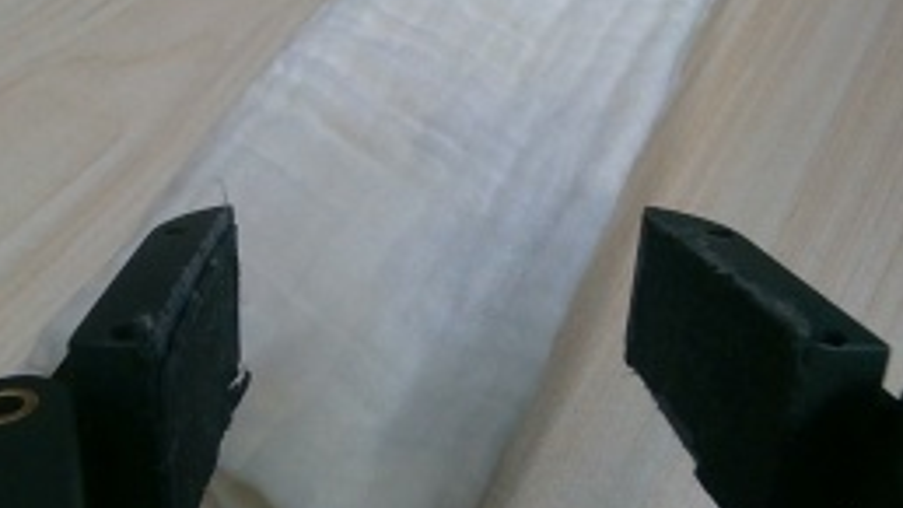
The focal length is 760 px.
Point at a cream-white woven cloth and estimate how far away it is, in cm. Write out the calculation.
Location: (418, 155)
Edges: (279, 63), (610, 215)
Size in the image = sqrt((610 - 279)**2 + (215 - 63)**2) = 364 px
Real size ~ 8.0 cm
Distance = focal length * real size / size in the image = 760 * 8.0 / 364 = 16.7 cm
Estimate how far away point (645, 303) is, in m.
0.10
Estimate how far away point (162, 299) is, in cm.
7.4
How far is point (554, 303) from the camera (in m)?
0.15
